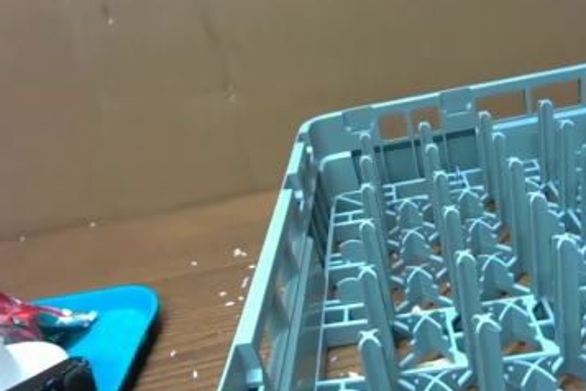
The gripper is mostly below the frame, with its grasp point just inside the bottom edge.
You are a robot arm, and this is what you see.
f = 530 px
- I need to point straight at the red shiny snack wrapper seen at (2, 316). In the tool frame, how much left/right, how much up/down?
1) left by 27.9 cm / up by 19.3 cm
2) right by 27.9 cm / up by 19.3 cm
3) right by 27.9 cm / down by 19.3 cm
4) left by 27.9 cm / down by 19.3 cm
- 4)
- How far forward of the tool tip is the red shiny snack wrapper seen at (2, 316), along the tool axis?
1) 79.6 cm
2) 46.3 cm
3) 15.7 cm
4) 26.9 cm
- 4)
